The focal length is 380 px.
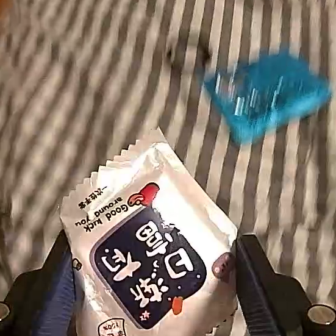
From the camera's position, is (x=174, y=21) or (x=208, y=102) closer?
(x=208, y=102)

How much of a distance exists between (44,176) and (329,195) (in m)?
0.200

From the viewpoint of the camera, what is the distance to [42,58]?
298mm

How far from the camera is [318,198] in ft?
0.808

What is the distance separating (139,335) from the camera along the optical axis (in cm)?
9.5

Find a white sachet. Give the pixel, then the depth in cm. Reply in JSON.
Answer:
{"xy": [153, 265], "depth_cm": 9.9}

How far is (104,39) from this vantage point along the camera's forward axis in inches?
12.15

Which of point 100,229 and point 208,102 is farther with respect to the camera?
point 208,102

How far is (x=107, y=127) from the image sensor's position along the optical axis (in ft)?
0.883

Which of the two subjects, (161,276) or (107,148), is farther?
(107,148)

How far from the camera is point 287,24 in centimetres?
30.9

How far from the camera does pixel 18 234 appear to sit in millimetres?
236

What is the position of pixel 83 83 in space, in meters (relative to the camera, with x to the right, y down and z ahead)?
(-0.066, -0.066, 0.287)

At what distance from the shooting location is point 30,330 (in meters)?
0.068

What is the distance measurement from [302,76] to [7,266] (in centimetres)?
26.2

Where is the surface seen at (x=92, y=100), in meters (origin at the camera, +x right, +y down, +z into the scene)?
(-0.057, -0.051, 0.281)

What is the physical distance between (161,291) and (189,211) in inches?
0.93

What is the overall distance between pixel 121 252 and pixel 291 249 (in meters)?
0.161
